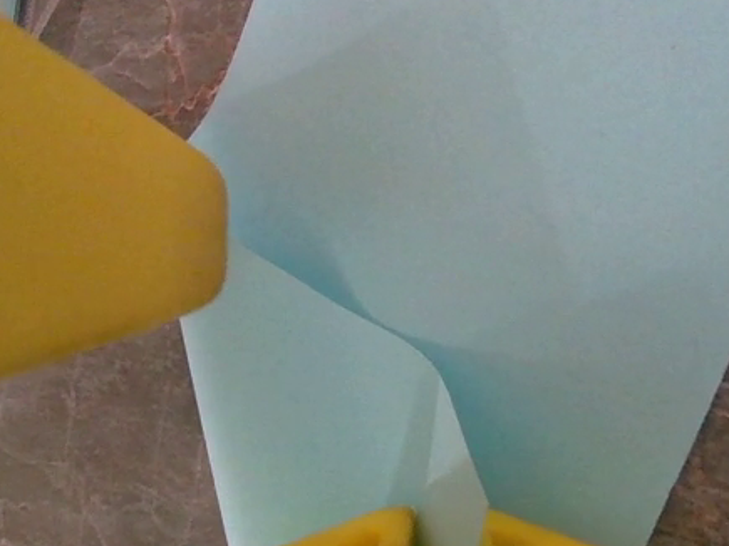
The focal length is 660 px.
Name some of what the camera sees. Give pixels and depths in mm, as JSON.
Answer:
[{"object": "sheet", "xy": [597, 146], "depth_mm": 90}]

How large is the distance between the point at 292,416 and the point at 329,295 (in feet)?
0.067

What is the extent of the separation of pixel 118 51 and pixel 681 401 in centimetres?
12.5

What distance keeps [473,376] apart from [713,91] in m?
0.051

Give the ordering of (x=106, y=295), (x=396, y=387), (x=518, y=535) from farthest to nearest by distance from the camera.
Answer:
(x=396, y=387) > (x=518, y=535) > (x=106, y=295)

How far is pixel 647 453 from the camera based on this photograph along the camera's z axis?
8.1 centimetres

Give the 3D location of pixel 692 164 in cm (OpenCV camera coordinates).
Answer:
(4.4, -1.5, 8.3)

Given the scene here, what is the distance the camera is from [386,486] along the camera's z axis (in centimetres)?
9.7

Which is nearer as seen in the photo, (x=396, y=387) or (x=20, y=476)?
(x=396, y=387)

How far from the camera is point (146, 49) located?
0.448 ft

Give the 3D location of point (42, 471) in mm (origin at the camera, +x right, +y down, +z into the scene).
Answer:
(-63, 39, 135)

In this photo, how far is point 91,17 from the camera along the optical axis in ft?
0.479

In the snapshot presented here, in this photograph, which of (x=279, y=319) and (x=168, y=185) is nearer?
(x=168, y=185)

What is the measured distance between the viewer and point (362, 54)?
0.364 feet

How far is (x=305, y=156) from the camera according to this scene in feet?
0.372

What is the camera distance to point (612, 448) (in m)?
0.084

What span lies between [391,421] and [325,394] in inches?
0.48

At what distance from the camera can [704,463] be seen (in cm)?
7.8
